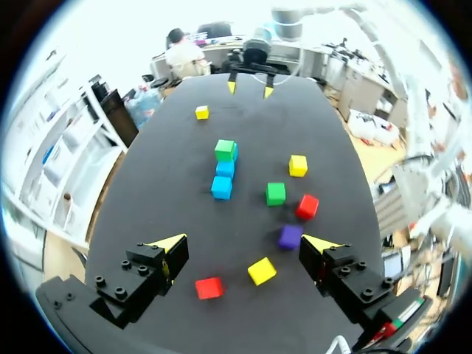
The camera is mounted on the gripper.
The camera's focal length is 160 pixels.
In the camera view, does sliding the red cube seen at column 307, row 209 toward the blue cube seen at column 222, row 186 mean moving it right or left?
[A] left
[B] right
A
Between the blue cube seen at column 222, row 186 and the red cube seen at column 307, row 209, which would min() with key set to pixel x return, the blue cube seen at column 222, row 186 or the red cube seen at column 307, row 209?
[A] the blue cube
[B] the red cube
A
